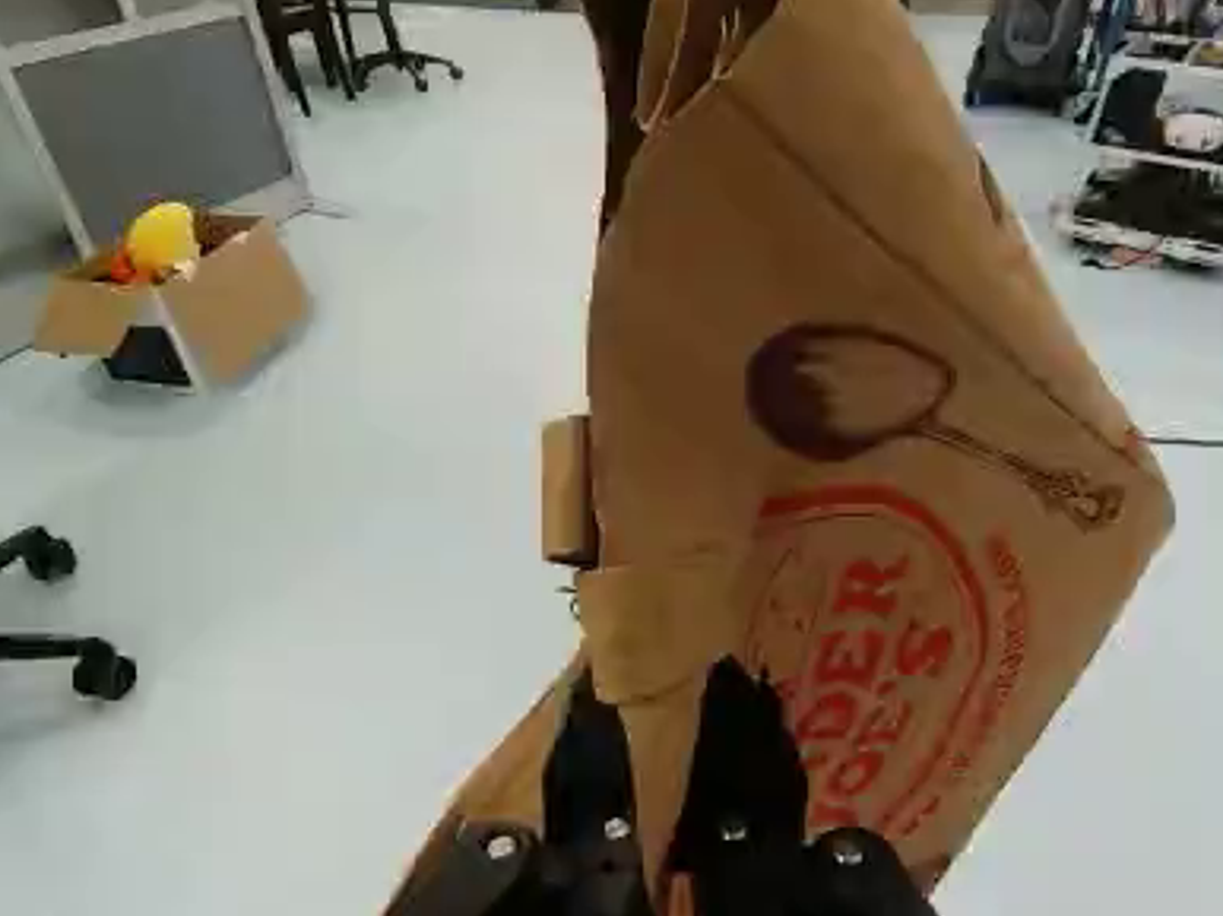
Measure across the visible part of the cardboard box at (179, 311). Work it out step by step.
Physical span ~ 58.8 cm
Edge pixels: (72, 354), (293, 267)
Apparent span = sqrt((293 - 72)**2 + (354 - 267)**2) = 238 px
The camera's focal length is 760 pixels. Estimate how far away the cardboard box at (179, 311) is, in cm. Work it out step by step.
Distance = focal length * physical span / apparent span = 760 * 58.8 / 238 = 187.8 cm
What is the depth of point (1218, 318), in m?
2.34
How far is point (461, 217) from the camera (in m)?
2.90
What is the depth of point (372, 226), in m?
2.82
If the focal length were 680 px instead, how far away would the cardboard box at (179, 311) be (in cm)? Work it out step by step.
Distance = focal length * physical span / apparent span = 680 * 58.8 / 238 = 168.0 cm
